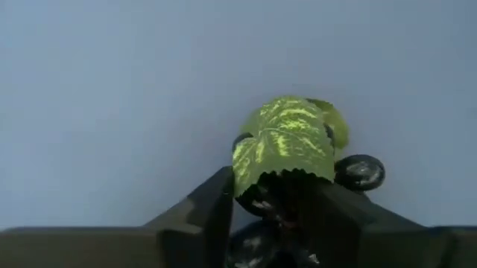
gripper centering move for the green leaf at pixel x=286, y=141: Right by 0.6 centimetres; up by 2.4 centimetres.
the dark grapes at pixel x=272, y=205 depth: 9.5 centimetres.
